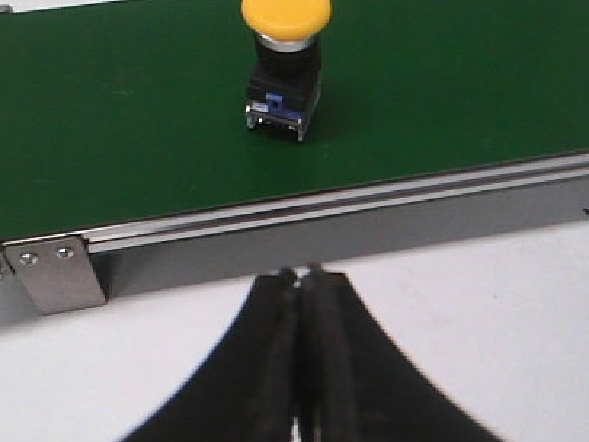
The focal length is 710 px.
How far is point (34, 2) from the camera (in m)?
0.51
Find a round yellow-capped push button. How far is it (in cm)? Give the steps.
Location: (287, 7)
Endpoints: (242, 7), (330, 7)
Size in the image = 330 − 242 = 88 px
Real size ≈ 3.7 cm
Depth = focal length × real size / size in the image = 710 × 3.7 / 88 = 29.9 cm
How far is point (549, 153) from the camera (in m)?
0.35
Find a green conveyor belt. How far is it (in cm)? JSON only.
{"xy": [5, 127], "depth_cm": 35.4}
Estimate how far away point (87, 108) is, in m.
0.36
